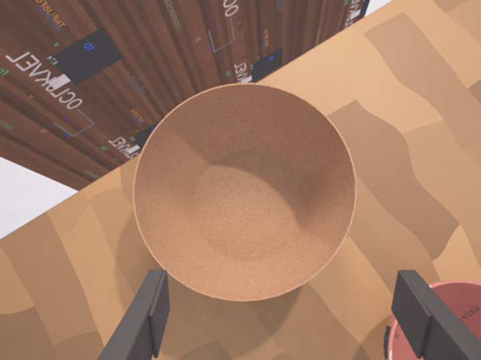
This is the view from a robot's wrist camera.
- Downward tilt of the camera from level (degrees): 75
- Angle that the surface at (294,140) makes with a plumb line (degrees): 28
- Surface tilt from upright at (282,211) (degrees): 90
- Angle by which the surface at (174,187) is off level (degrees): 59
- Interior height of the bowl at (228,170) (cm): 7.9
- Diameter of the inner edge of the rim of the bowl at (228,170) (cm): 16.8
